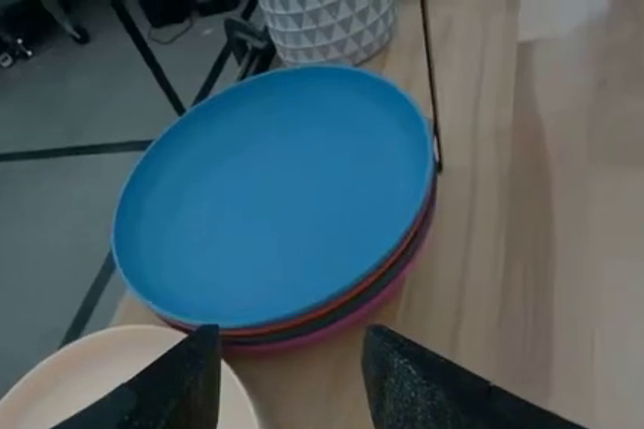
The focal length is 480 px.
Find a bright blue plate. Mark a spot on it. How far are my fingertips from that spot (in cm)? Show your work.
Where the fingertips would meet: pixel (300, 351), depth ≈ 11.0 cm
Bright blue plate: pixel (275, 192), depth ≈ 30.4 cm
Ahead = object depth − fingertip depth = 30.4 − 11.0 = 19.4 cm
Right of the fingertips ≈ 0.2 cm
Down from the fingertips ≈ -6.8 cm
Total distance = √(ahead² + right² + down²) = √(19.4² + 0.2² + (-6.8)²) = 20.6 cm
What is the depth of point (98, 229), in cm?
189.1
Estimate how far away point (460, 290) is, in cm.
29.0
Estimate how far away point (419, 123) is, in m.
0.254
